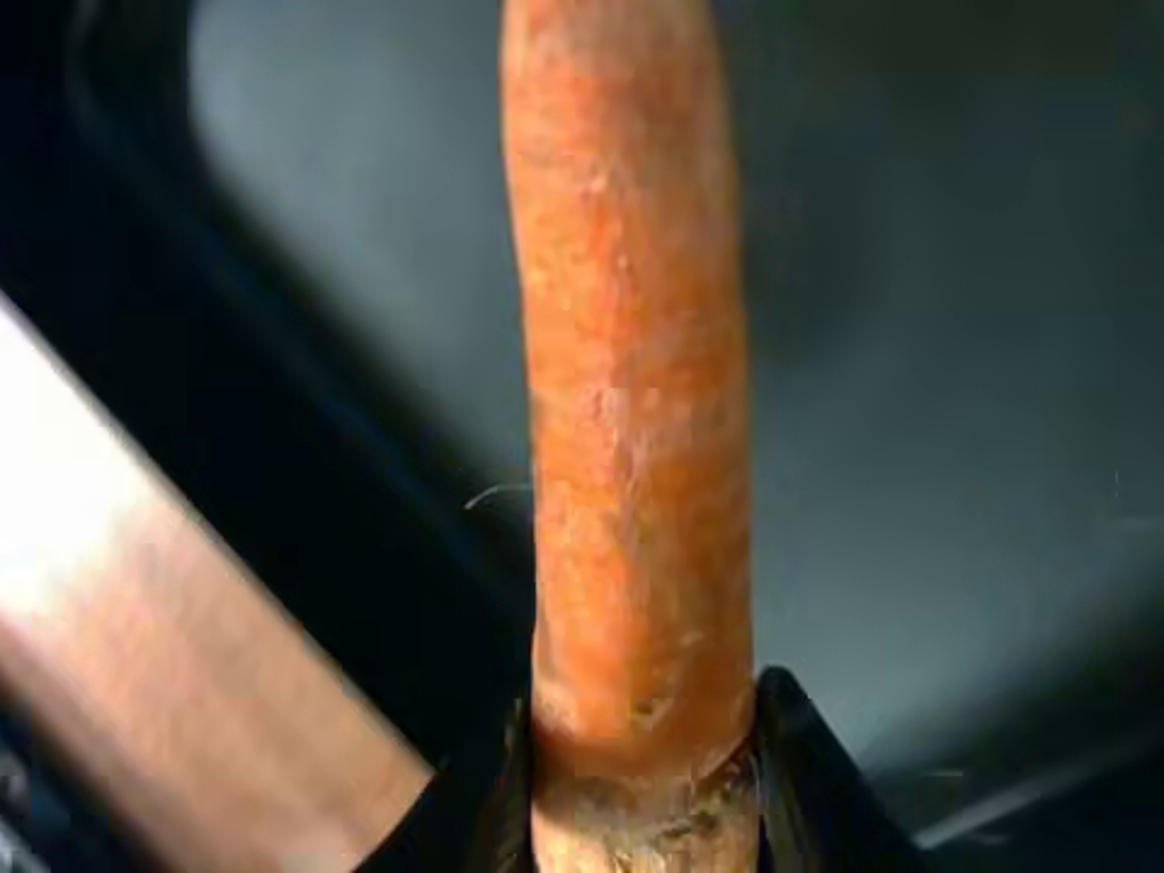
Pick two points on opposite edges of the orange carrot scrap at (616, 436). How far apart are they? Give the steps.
Real span ≈ 2.2 cm
Edges: (533, 440), (748, 431)
Span in pixels = √((748 - 533)² + (440 - 431)²) = 215 px
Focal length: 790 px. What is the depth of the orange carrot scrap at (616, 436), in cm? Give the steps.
Depth = focal length × real span / span in pixels = 790 × 2.2 / 215 = 8.1 cm
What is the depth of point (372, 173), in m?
0.175
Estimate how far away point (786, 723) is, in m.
0.078
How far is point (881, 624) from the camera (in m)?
0.162
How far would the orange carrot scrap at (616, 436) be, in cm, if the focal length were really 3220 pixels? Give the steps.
Depth = focal length × real span / span in pixels = 3220 × 2.2 / 215 = 32.9 cm
